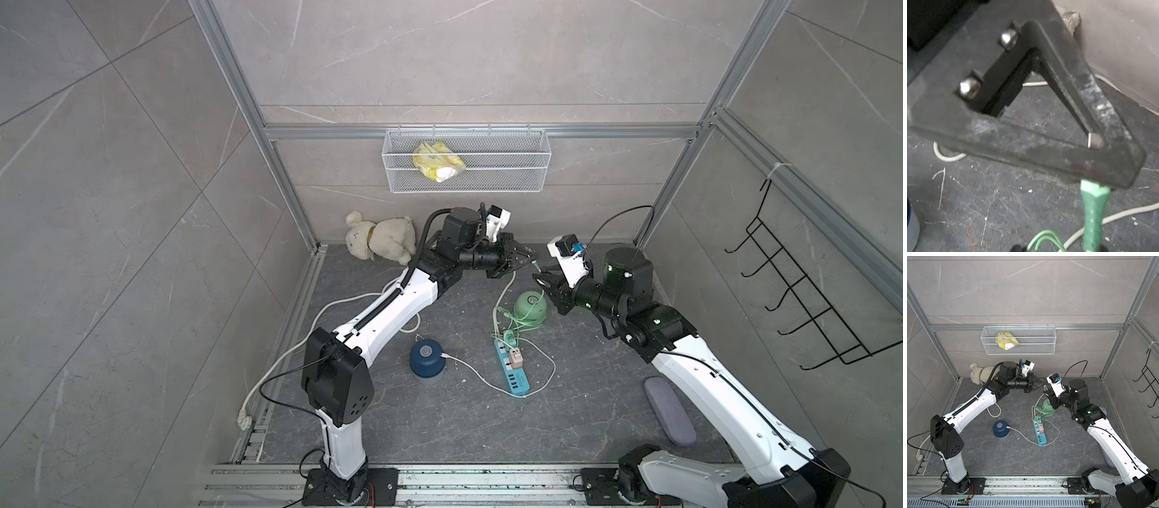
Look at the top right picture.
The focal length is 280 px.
**Question:** Camera-to-point at (925, 219) range? Give it in cm. No need to be exact.
**Answer:** 45 cm.

**Question:** Out of the point at (983, 210) and the point at (1039, 59), which one is the farther away?
**Answer:** The point at (983, 210).

**Question:** How far into the scene is the point at (1103, 166), counting from the camera? Give it in cm. No need to be exact.
**Answer:** 9 cm.

